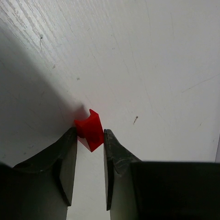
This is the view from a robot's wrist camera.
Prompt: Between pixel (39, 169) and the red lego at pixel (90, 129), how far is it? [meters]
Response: Estimated: 0.073 m.

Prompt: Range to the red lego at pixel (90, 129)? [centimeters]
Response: 13.7 cm from the camera.

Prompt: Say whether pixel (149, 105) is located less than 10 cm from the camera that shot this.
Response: no

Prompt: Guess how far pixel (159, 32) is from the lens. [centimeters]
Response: 15.2 cm.

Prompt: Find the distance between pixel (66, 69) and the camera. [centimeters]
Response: Approximately 11.8 cm.

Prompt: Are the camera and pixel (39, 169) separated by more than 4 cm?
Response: yes

